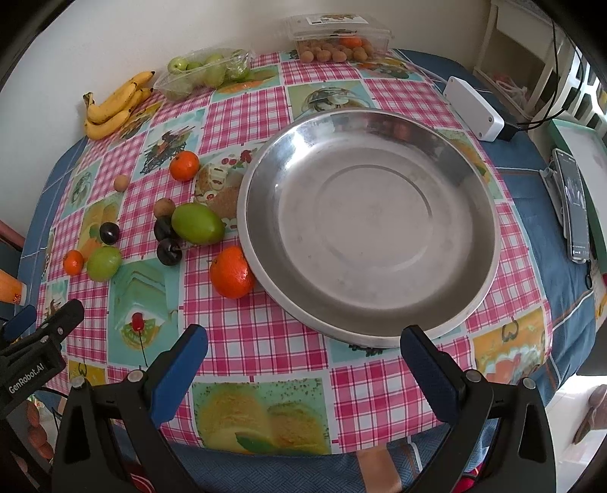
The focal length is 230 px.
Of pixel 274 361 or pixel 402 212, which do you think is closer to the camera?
pixel 274 361

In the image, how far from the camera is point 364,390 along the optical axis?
15.6 centimetres

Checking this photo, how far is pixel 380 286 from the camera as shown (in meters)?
0.186

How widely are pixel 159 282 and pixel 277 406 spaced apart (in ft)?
0.541

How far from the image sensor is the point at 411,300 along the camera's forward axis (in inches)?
6.99

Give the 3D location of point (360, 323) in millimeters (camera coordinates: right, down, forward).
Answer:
(43, 46, 162)

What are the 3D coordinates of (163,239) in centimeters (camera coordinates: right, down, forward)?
(-14.1, -2.2, 20.6)

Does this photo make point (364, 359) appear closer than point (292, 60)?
Yes

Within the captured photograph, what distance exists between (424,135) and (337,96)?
145 mm

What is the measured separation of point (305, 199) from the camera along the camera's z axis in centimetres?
21.8

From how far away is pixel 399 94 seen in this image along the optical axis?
0.873 ft

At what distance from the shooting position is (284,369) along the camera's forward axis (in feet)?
0.557

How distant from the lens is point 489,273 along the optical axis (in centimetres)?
14.4

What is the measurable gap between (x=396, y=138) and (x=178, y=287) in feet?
0.920

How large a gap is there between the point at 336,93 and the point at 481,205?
248 millimetres

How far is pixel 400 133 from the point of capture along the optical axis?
218 mm

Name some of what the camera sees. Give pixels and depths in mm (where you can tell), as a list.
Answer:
- phone (575, 205)
- empty steel dish (370, 224): 205 mm

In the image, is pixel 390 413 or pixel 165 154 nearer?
pixel 390 413
